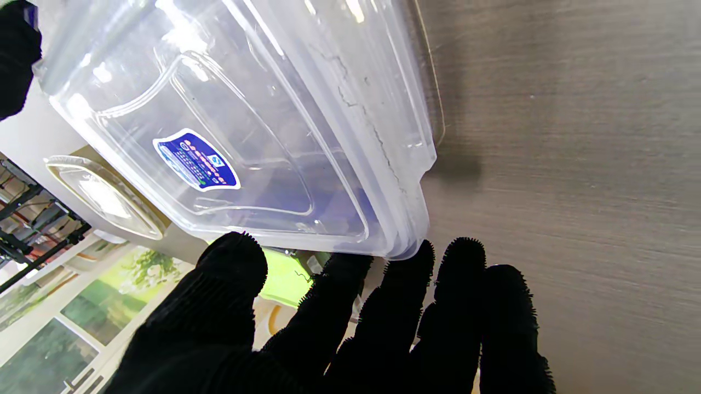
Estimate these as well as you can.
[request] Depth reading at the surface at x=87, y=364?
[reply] 526 millimetres or so.
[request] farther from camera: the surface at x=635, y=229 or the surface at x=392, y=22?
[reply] I think the surface at x=635, y=229.
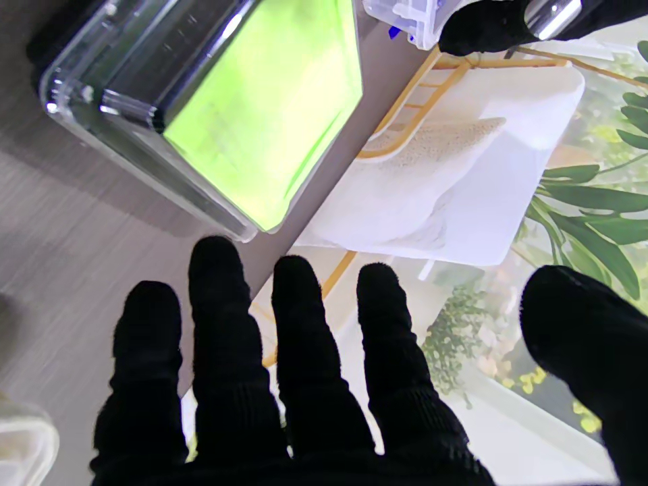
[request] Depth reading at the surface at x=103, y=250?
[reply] 210 millimetres or so.
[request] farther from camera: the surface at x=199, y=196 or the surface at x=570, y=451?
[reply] I think the surface at x=570, y=451.
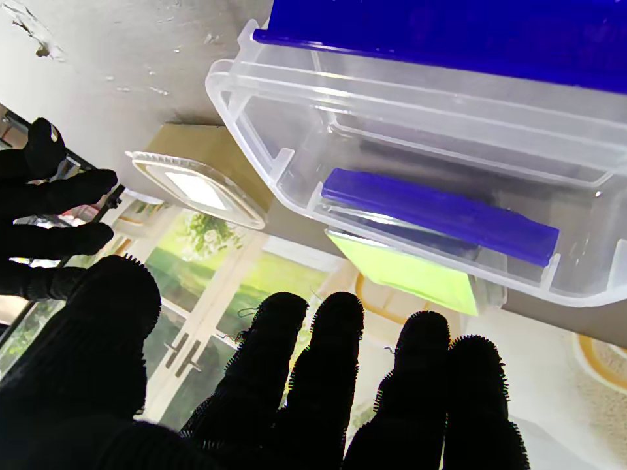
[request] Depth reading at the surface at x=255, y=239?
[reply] 722 millimetres or so.
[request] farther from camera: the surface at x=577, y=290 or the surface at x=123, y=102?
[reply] I think the surface at x=123, y=102.
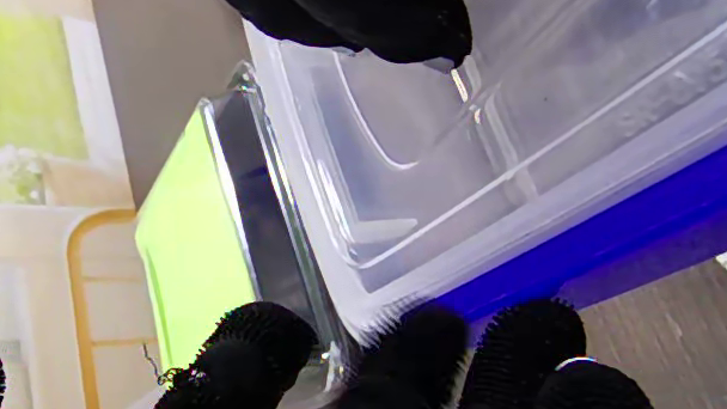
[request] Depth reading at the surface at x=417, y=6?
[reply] 125 millimetres or so.
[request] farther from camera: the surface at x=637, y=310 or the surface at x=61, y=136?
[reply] I think the surface at x=61, y=136.
